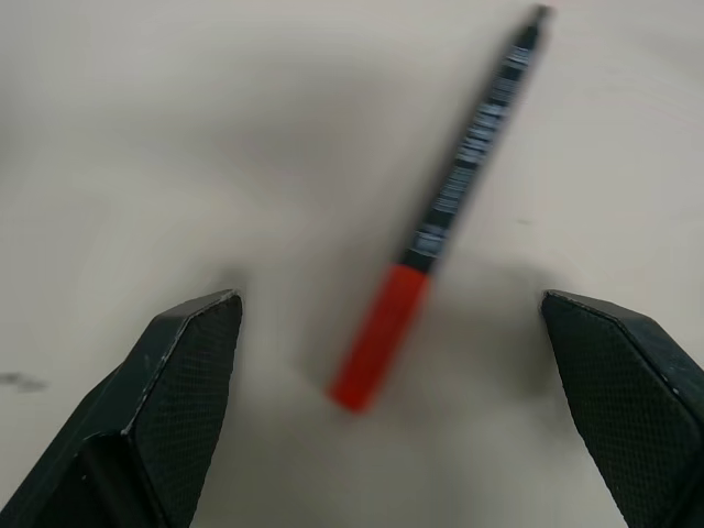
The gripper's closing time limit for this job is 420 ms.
How far into the scene is the red cap at (381,337), counting from the camera?
Close to 10.2 cm.

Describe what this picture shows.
A black marker with a red cap lies on a whitish surface, with two dark gripper fingers at the lower left and right edges.

The red cap at (381,337) from the spot at (448,419), distance?
approx 2.3 cm

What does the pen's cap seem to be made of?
Plastic

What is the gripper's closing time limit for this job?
The closing time limit is 420 ms.

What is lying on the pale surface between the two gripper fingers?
A marker pen

